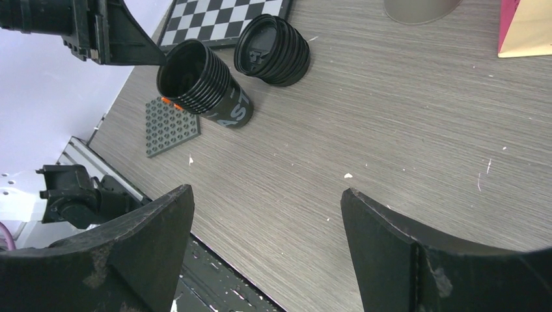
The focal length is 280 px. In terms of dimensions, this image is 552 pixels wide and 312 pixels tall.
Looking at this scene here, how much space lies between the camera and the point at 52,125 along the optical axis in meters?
0.665

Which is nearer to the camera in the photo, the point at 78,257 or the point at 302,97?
the point at 78,257

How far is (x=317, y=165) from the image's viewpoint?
0.396 metres

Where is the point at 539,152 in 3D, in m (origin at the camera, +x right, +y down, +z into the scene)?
(0.278, -0.007, 0.290)

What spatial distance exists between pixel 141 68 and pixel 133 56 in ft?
1.210

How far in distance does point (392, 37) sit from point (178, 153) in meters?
0.403

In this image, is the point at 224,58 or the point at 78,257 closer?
the point at 78,257

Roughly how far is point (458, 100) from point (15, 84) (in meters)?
0.807

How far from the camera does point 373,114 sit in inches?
14.98

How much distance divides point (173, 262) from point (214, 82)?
28.5 cm

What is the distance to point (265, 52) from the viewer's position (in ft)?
1.339

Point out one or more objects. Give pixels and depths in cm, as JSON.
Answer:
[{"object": "cup", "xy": [205, 84], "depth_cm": 35.3}, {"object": "lid", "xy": [271, 50], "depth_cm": 38.8}]

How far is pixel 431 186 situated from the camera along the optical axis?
0.325 metres

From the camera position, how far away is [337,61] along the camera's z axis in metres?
0.430

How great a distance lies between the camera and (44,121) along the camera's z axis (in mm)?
650

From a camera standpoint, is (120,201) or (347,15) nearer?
(347,15)

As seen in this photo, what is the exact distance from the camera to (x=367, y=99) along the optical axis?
39.1 cm

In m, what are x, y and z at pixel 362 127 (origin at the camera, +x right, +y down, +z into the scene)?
(0.123, -0.043, 0.382)
